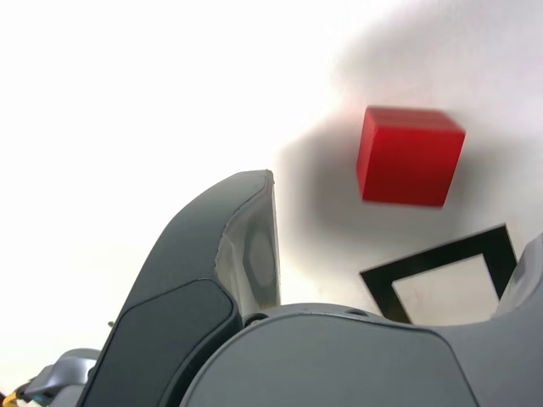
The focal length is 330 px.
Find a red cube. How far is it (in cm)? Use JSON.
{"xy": [410, 146], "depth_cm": 15.4}
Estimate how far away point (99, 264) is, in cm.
27.5
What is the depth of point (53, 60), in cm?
19.8
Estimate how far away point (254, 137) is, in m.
0.202
